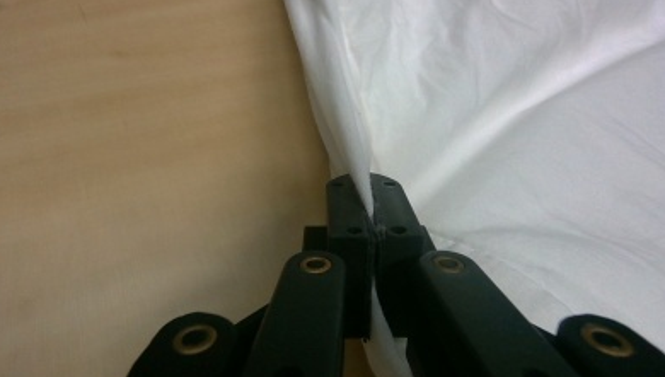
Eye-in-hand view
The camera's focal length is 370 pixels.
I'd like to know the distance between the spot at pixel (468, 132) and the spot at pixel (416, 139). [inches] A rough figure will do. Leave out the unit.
1
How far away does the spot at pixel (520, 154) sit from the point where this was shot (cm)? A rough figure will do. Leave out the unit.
16
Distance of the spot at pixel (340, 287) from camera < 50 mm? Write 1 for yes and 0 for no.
0
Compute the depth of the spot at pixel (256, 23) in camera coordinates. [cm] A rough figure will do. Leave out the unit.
18
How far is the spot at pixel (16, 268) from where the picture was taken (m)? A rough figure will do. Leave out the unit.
0.11
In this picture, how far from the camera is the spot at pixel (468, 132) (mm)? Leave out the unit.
159
